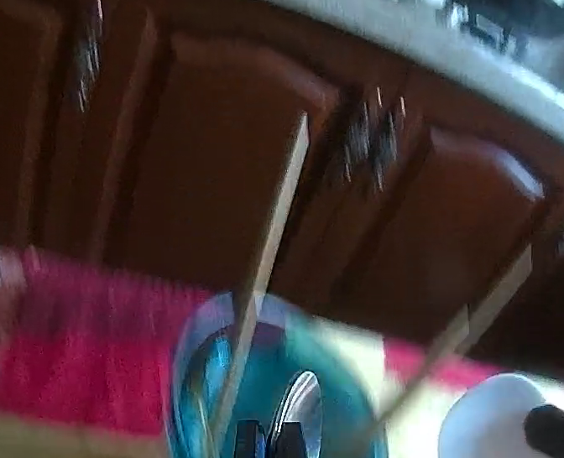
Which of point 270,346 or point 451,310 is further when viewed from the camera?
point 451,310

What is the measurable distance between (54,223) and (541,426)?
0.79 m

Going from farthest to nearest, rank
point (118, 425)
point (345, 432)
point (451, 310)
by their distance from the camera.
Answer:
point (451, 310)
point (118, 425)
point (345, 432)

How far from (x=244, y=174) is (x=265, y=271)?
0.52 meters

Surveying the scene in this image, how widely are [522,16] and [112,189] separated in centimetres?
75.7

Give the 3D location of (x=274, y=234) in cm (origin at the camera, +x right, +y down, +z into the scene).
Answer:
(-0.4, 0.3, 26.4)

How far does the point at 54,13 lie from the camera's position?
61.3 cm

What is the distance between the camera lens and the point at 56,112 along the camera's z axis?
2.277 feet

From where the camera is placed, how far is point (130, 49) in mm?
655

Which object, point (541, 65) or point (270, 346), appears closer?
point (270, 346)

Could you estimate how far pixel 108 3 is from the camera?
61.6 centimetres

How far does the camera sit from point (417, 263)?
877mm

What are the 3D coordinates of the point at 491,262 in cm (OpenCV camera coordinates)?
(37.7, 5.0, 88.0)

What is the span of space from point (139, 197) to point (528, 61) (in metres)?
1.08

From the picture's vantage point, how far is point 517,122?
73.6 centimetres

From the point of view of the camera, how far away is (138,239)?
0.82 meters

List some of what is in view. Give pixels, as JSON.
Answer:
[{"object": "metal spoon", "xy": [303, 417]}]

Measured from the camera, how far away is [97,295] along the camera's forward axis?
0.36 meters
